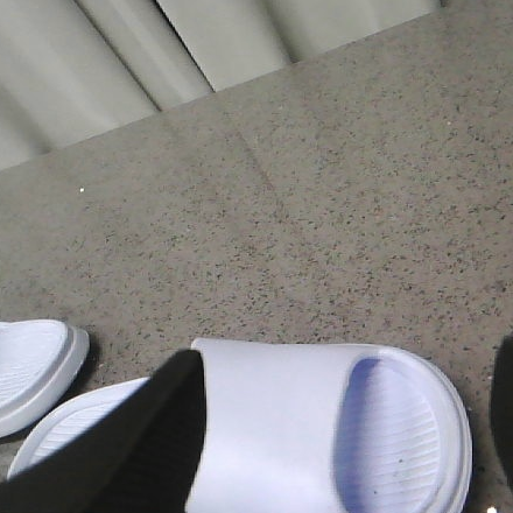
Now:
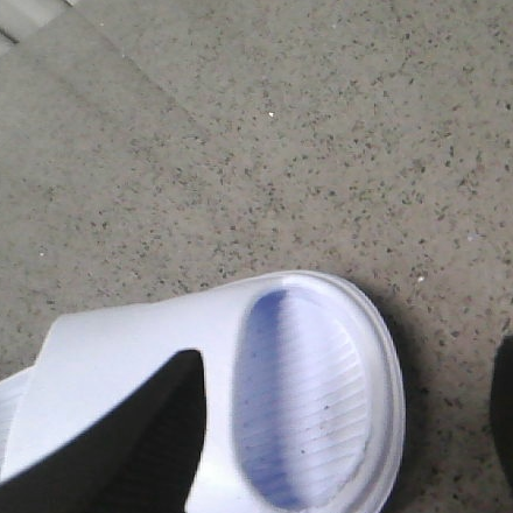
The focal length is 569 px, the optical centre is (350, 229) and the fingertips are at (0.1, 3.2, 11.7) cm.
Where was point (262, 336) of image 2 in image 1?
[352, 394]
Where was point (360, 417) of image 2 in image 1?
[431, 472]
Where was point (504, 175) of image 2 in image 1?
out of view
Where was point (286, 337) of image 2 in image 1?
[372, 398]
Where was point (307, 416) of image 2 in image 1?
[382, 465]
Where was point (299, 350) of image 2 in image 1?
[382, 411]
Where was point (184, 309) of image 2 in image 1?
[301, 356]
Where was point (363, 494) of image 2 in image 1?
out of view
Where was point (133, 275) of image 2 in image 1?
[238, 322]
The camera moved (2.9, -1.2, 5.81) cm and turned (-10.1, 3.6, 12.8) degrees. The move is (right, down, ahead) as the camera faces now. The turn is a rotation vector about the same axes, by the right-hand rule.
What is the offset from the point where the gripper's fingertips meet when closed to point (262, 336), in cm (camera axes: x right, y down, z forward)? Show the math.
In image 1: (352, 394)
Lens distortion: small
Corrected for the turn = (352, 394) rotated by (10.1, -3.6, -12.8) degrees = (341, 290)
Parallax in x = 341 - 262 = 79 px
Pixels from centre = 341 - 350 = -9 px
Depth = (focal length * move right - pixels from centre * move ahead) / parallax = (569 * 2.9 - (-9) * 5.81) / 79 = (1650.1 - (-52.29)) / 79 = 1702.39 / 79 = 21.5 cm
Right of the camera = (x - centre x) * depth / focal length = (262 - 350) * 21.5 / 569 = -3.3 cm
Down from the camera = (y - centre y) * depth / focal length = (336 - 229) * 21.5 / 569 = 4.0 cm
From the fingertips = (right, down, depth) - fingertips = (-3.3, 4.0, 21.5) - (0.1, 3.2, 11.7) = (-3.4, 0.8, 9.8) cm
Between the fingers? no
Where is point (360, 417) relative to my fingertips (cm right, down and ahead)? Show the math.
In image 1: (431, 472)
Lens distortion: small
Corrected for the turn = (431, 472) rotated by (10.1, -3.6, -12.8) degrees = (429, 342)
Parallax in y = 342 - 417 = -75 px
Pixels from centre = 342 - 229 = 113 px
Depth = (focal length * move down - pixels from centre * move ahead) / parallax = (569 * (-1.2) - 113 * 5.81) / (-75) = (-682.8 - 656.53) / (-75) = -1339.33 / (-75) = 17.9 cm
Right of the camera = (x - centre x) * depth / focal length = (360 - 350) * 17.9 / 569 = 0.3 cm
Down from the camera = (y - centre y) * depth / focal length = (417 - 229) * 17.9 / 569 = 5.9 cm
From the fingertips = (right, down, depth) - fingertips = (0.3, 5.9, 17.9) - (0.1, 3.2, 11.7) = (0.2, 2.7, 6.2) cm
Between the fingers? no
